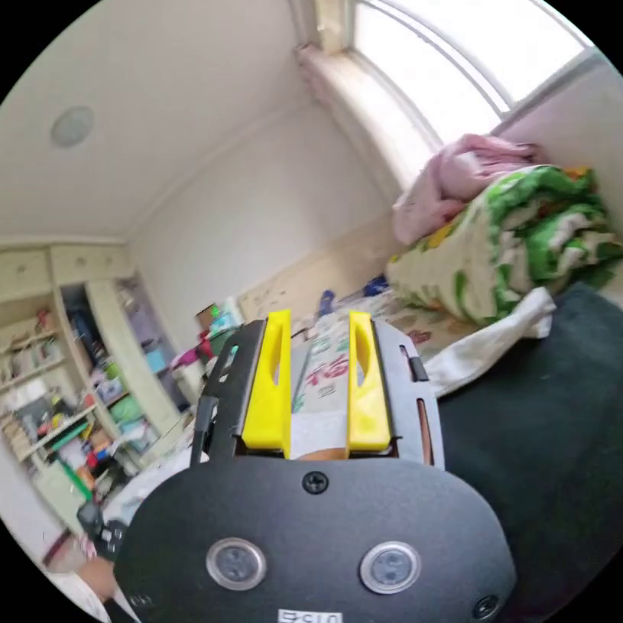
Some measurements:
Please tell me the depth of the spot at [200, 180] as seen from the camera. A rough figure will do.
2.94m from the camera.
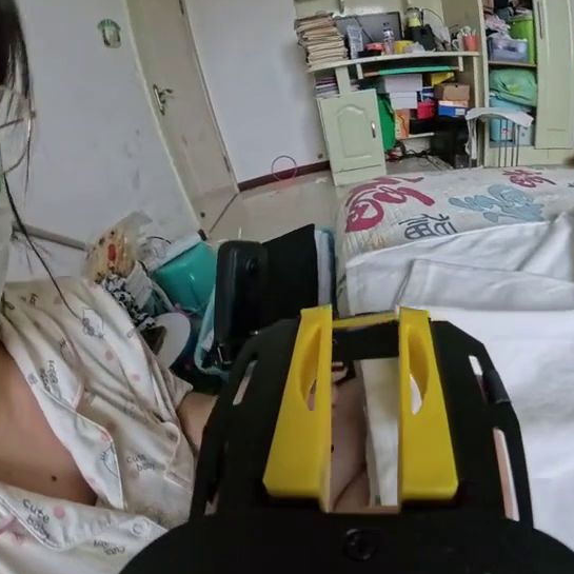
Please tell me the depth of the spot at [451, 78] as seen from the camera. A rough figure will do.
2.30m from the camera.
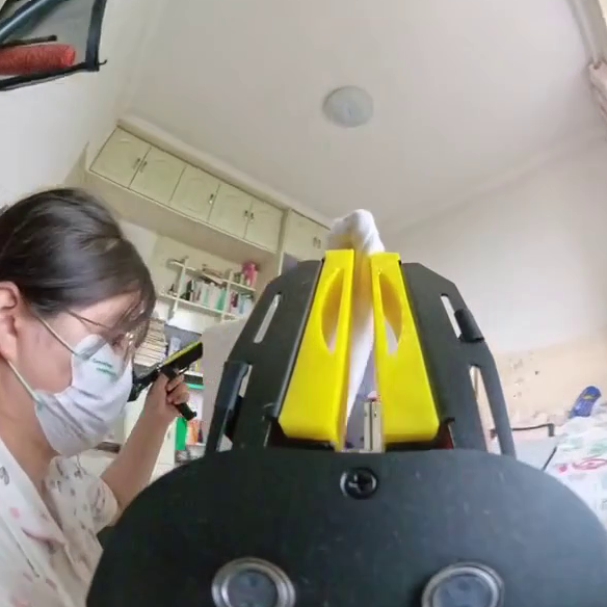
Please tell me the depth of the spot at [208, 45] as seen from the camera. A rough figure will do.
2.08m from the camera.
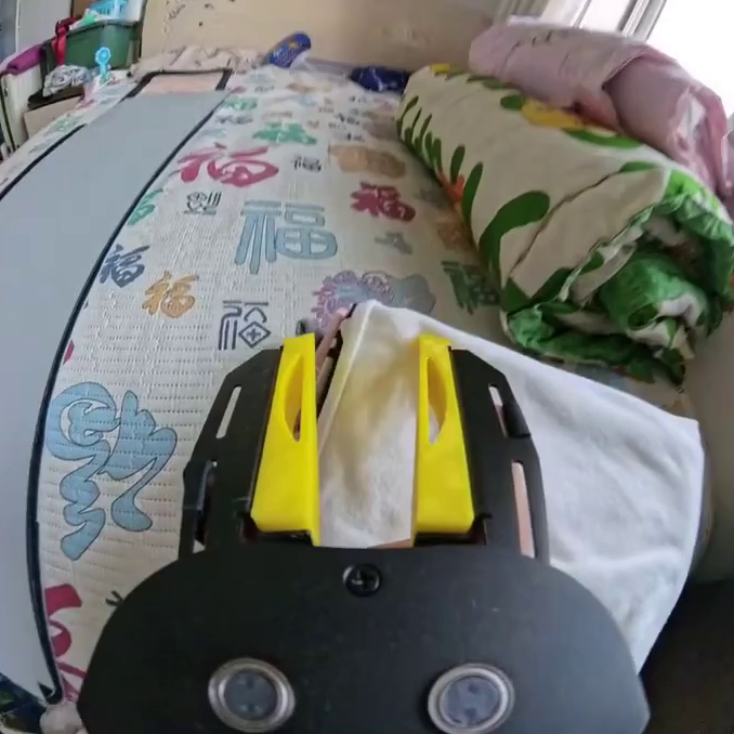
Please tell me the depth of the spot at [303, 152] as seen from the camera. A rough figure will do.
0.74m from the camera.
